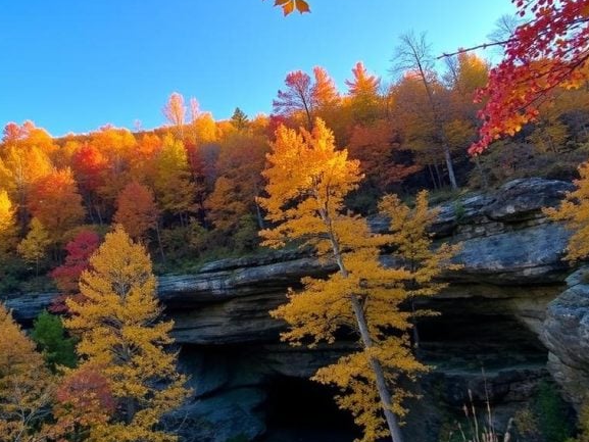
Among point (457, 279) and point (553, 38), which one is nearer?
point (553, 38)

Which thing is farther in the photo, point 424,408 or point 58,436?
point 424,408

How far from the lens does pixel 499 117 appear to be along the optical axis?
2.74 m

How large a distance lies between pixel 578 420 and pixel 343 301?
597 centimetres

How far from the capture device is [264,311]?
18384 millimetres

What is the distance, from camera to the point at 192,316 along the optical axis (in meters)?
19.4

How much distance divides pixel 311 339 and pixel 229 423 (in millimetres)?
5329

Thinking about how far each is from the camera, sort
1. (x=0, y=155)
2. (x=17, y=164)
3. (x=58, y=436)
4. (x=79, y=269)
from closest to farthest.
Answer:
(x=58, y=436) → (x=79, y=269) → (x=17, y=164) → (x=0, y=155)

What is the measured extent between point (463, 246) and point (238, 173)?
41.1 ft

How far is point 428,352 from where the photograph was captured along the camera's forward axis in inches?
710

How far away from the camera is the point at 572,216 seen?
1456 centimetres

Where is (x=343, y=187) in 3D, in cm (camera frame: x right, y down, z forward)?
(122, -98, 1187)

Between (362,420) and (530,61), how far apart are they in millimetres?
10862

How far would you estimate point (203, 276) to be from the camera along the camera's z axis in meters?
18.4

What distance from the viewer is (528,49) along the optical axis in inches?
99.7

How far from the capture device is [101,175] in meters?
29.3

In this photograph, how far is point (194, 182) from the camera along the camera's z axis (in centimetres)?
2639

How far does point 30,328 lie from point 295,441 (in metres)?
14.8

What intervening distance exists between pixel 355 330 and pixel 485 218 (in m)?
6.92

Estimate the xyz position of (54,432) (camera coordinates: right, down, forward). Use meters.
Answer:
(-6.22, 5.51, 9.36)

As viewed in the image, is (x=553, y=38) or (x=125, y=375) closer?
(x=553, y=38)

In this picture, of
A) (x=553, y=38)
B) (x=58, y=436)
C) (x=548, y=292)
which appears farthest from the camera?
(x=548, y=292)

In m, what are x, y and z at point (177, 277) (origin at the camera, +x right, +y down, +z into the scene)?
(-5.91, 2.77, 18.92)
